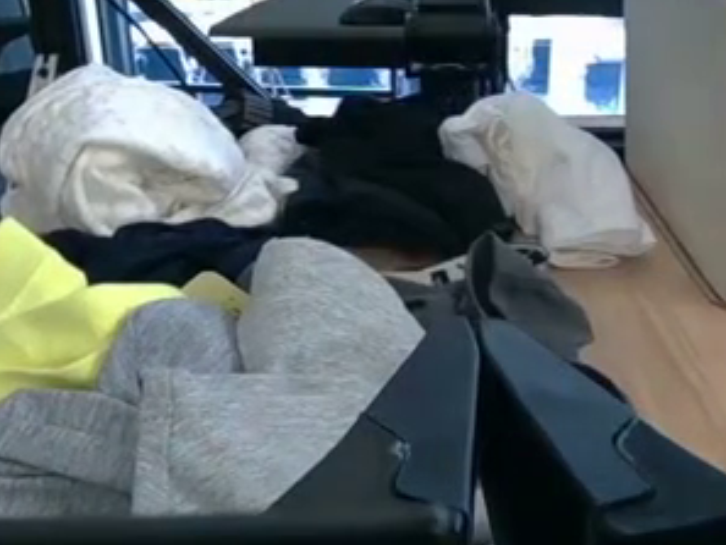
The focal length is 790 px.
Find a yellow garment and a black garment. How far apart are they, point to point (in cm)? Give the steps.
Yellow garment: pixel (40, 321), depth ~ 25.9 cm
Black garment: pixel (387, 196), depth ~ 54.6 cm
Offset in the image plane ~ 11.3 cm
Depth offset = 54.6 - 25.9 = 28.7 cm
Straight-line distance = sqrt(offset in the image plane**2 + depth offset**2) = sqrt(11.3**2 + 28.7**2) = 30.8 cm
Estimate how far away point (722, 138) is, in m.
0.469
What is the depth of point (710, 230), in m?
0.504
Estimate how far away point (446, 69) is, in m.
0.724
